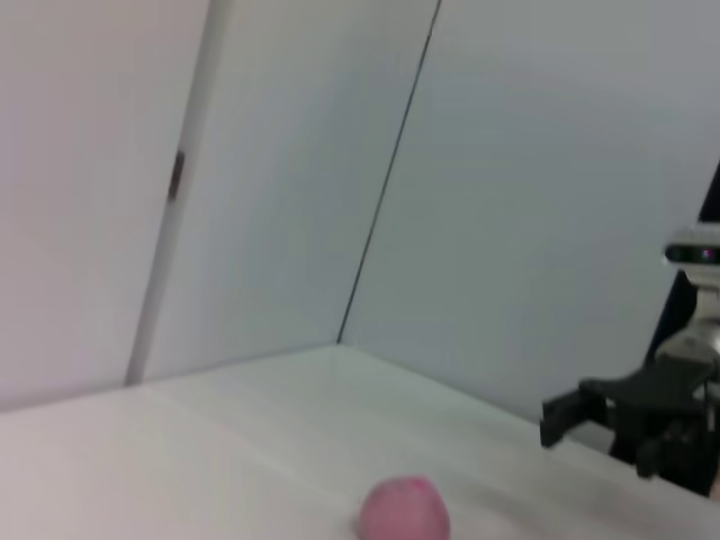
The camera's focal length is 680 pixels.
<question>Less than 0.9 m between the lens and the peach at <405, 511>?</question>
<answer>yes</answer>
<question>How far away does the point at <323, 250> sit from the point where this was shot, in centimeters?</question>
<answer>approx. 86.0 cm</answer>
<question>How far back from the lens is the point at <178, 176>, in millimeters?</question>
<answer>approx. 610 mm</answer>
